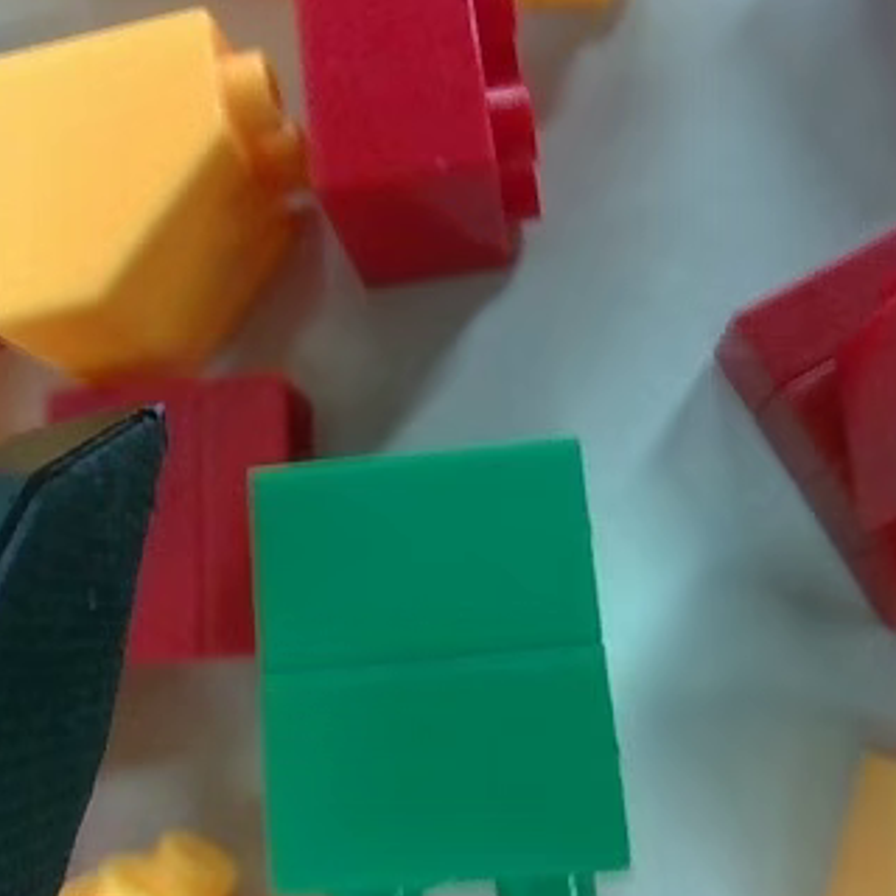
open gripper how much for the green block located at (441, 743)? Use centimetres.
3.0 centimetres.

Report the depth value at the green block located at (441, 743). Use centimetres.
9.5 centimetres.

